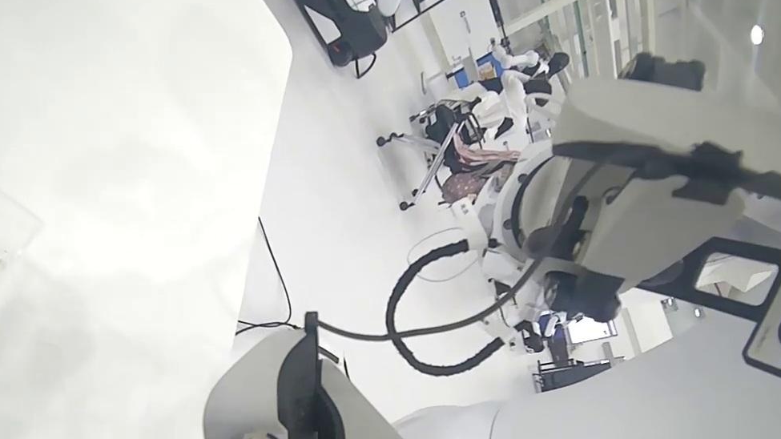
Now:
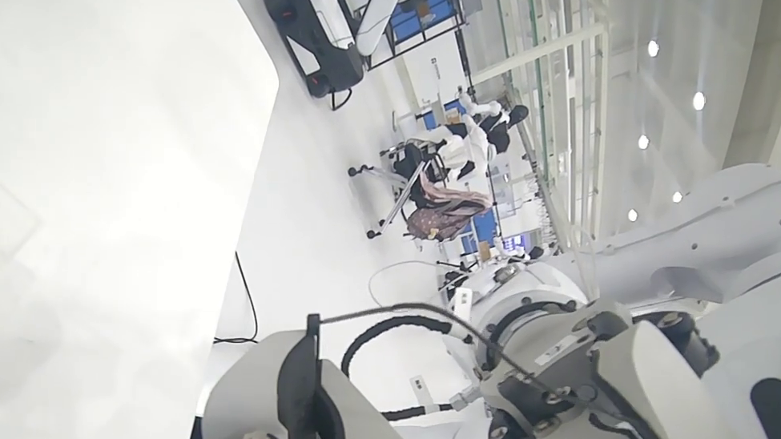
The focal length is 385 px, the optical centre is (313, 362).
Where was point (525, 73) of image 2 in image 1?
[564, 18]
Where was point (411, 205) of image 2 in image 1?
[445, 171]
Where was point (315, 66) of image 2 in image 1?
[335, 33]
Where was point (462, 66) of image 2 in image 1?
[494, 16]
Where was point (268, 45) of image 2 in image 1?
[283, 17]
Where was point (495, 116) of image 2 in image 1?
[533, 67]
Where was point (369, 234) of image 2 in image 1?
[402, 205]
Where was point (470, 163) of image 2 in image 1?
[508, 120]
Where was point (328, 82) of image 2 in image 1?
[351, 48]
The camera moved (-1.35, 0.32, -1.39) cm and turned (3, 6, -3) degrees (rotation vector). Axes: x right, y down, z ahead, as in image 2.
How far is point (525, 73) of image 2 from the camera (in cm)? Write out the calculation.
Same point in image 1: (564, 18)
Lens distortion: too large to triangulate
Depth by eye ~ 465.0 cm
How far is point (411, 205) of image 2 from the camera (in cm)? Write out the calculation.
Same point in image 1: (445, 171)
Lens distortion: small
With the camera's turn undone = (445, 171) rotated by (-3, -6, 3) degrees = (408, 206)
Disparity in x = 408 - 411 = -3 px, too small to triangulate
Depth by eye ~ 343.7 cm
